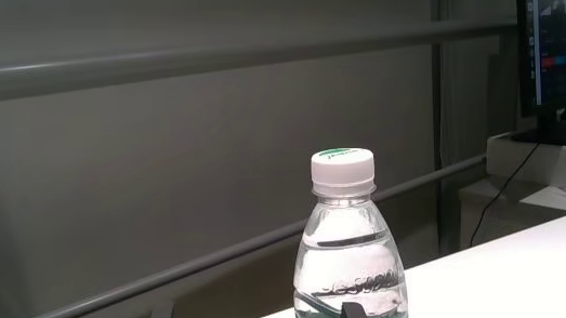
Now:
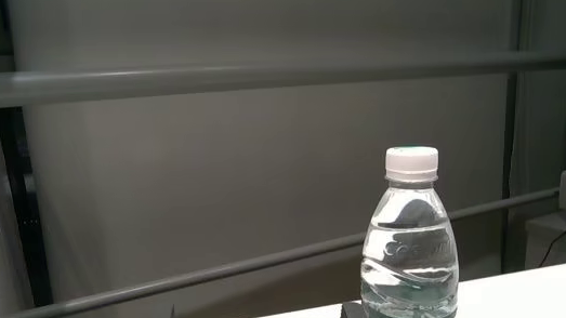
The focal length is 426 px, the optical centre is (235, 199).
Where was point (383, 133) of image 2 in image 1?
[315, 113]
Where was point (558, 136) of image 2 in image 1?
[480, 103]
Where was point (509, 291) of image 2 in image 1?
[454, 275]
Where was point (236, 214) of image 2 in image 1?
[169, 214]
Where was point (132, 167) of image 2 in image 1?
[44, 174]
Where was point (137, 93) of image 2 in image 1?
[31, 92]
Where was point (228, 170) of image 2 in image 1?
[155, 167]
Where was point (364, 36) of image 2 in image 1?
[287, 12]
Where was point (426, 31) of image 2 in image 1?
[350, 5]
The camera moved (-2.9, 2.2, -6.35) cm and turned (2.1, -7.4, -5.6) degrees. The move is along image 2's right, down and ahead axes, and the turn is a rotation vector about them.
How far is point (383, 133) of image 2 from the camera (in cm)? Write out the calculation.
Match in image 1: (315, 113)
Lens distortion: small
Without the rotation = (315, 113) rotated by (-2.1, 7.4, 5.6) degrees = (381, 138)
Parallax in y = 138 - 133 = 5 px, too small to triangulate
Depth by eye ≈ 106.6 cm
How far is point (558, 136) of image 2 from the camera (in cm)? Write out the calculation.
Match in image 1: (480, 103)
Lens distortion: small
Without the rotation = (480, 103) rotated by (-2.1, 7.4, 5.6) degrees = (566, 140)
Parallax in x = 566 - 558 = 8 px, too small to triangulate
Depth by eye ≈ 135.1 cm
